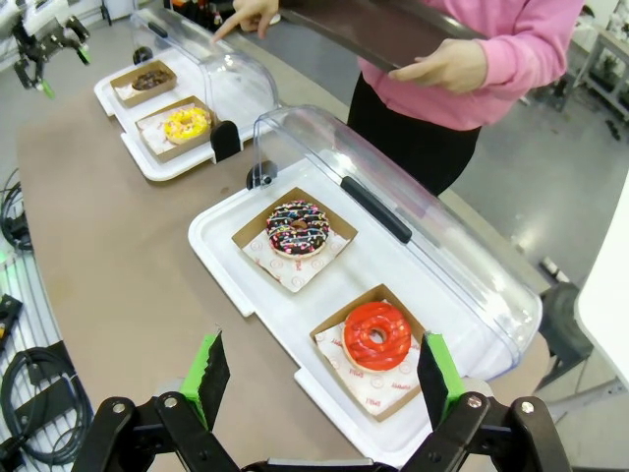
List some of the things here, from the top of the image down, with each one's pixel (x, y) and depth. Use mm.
1. brown chocolate donut: [149, 80]; 725 mm
2. white tray with clear lid: [235, 86]; 555 mm
3. cardboard food tray: [141, 96]; 695 mm
4. yellow frosted donut: [184, 125]; 641 mm
5. cardboard food tray: [177, 150]; 616 mm
6. cardboard food tray: [338, 224]; 539 mm
7. chocolate sprinkle donut: [294, 228]; 517 mm
8. white tray with clear lid: [486, 317]; 305 mm
9. red frosted donut: [376, 335]; 451 mm

